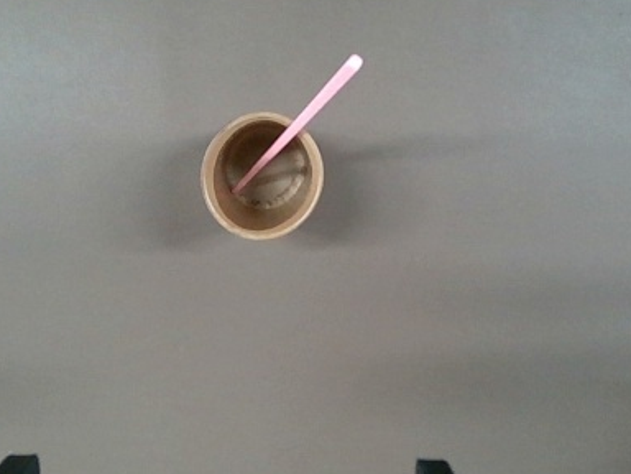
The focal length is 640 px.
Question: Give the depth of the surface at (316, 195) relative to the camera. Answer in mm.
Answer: roughly 419 millimetres

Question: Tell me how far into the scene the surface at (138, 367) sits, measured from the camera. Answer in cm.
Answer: roughly 55.5 centimetres

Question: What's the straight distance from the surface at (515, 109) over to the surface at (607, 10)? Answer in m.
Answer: roughly 0.108 metres

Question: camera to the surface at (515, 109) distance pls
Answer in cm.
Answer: roughly 54.2 centimetres

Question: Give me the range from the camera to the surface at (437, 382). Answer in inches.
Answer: roughly 22.6 inches

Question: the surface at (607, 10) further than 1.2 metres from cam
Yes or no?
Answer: no

